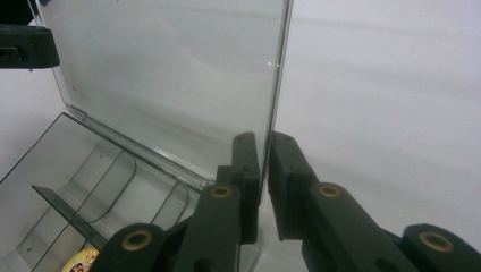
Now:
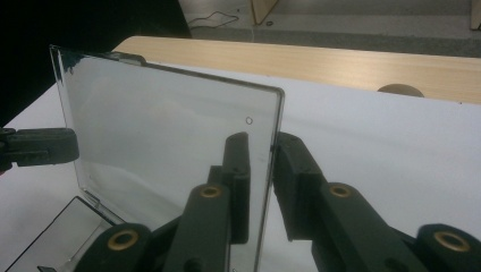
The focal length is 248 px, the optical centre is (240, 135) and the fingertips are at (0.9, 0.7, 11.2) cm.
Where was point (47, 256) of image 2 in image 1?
[40, 176]
